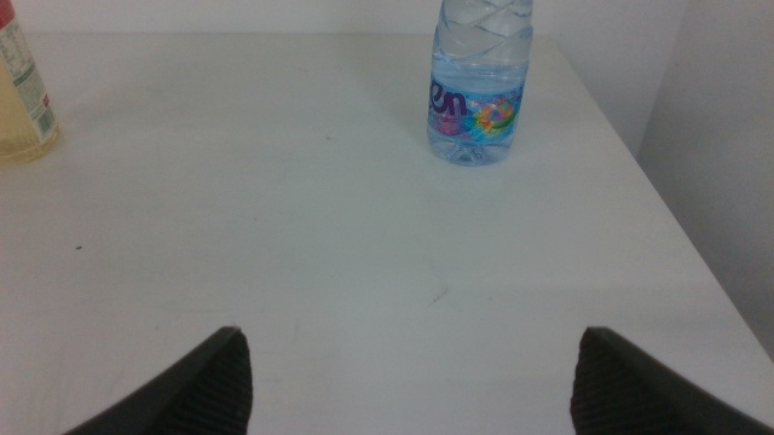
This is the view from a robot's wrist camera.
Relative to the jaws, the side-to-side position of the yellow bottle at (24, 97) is 25.7 centimetres left.
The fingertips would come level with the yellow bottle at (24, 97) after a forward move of 28.1 centimetres.
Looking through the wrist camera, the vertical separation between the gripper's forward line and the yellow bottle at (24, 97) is 1.8 centimetres up.
